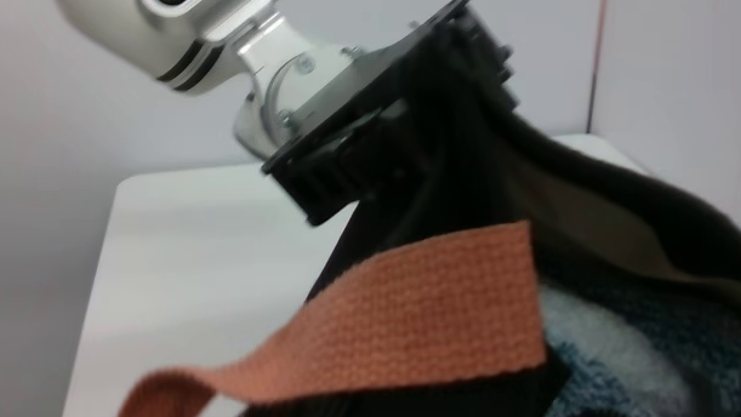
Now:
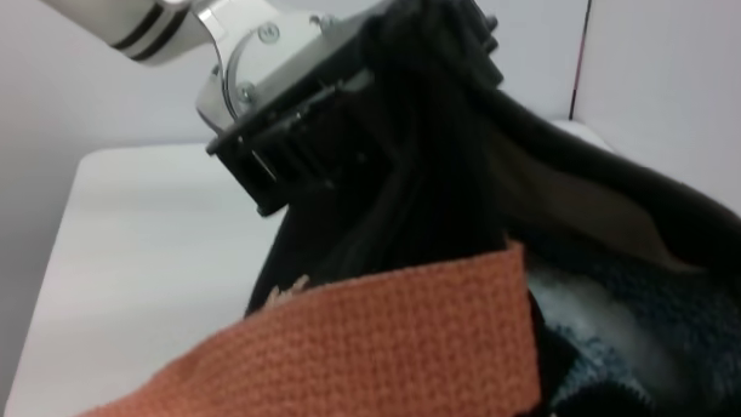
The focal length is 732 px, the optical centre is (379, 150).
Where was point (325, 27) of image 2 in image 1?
[355, 58]
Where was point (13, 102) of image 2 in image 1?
[54, 131]
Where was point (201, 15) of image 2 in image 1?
[240, 50]
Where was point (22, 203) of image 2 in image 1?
[63, 227]
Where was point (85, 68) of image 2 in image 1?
[121, 97]
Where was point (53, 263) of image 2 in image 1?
[98, 283]
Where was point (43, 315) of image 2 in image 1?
[90, 332]
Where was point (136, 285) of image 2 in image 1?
[176, 301]
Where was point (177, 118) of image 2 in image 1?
[208, 141]
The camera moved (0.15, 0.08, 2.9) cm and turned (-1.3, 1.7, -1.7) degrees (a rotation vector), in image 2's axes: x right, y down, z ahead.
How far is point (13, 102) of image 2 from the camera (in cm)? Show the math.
Same point in image 1: (54, 131)
Lens distortion: small
With the camera's turn undone = (54, 131) rotated by (1.3, -1.7, 1.7) degrees = (28, 104)
Parallax in x = 28 - 13 = 15 px
Pixels from centre = 28 - 379 = -351 px
Depth = (focal length * move right - pixels from centre * move ahead) / parallax = (732 * 0.15 - (-351) * 2.9) / 15 = (109.8 - (-1017.9)) / 15 = 1127.7 / 15 = 75.2 cm
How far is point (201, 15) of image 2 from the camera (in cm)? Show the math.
Same point in image 1: (240, 50)
Lens distortion: small
With the camera's turn undone = (240, 50) rotated by (1.3, -1.7, 1.7) degrees = (220, 28)
Parallax in x = 220 - 201 = 19 px
Pixels from centre = 220 - 379 = -159 px
Depth = (focal length * move right - pixels from centre * move ahead) / parallax = (732 * 0.15 - (-159) * 2.9) / 19 = (109.8 - (-461.1)) / 19 = 570.9 / 19 = 30.0 cm
